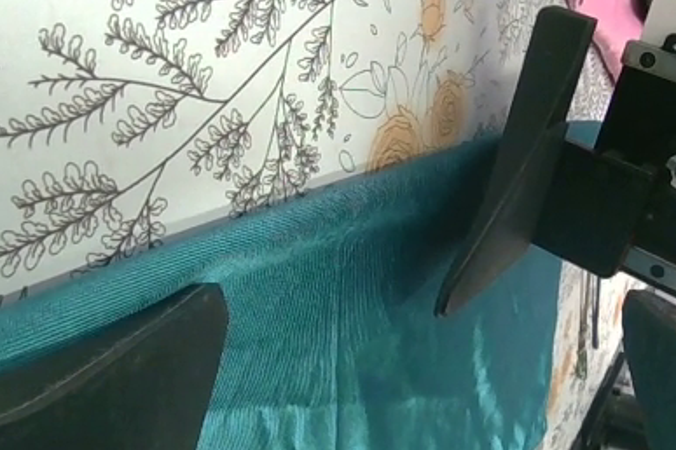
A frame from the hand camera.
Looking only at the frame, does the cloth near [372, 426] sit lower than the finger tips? yes
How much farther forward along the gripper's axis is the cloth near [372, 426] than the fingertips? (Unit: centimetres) 1.5 cm
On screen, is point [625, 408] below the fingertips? yes
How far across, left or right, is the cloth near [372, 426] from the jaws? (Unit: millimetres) 17 mm to the left
